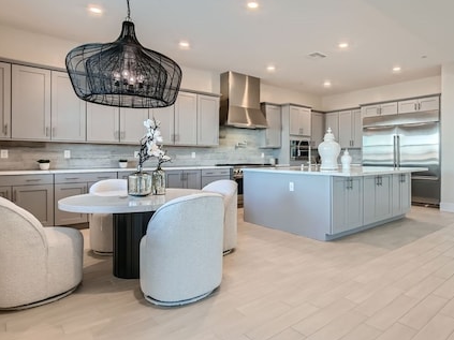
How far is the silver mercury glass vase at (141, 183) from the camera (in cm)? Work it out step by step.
Opposite edges: (139, 170), (139, 196)
True size ≈ 23.7 cm
Size in the image = 196 - 170 = 26 px
Focal length ≈ 310 px
Depth = focal length × true size / size in the image = 310 × 23.7 / 26 = 282.6 cm
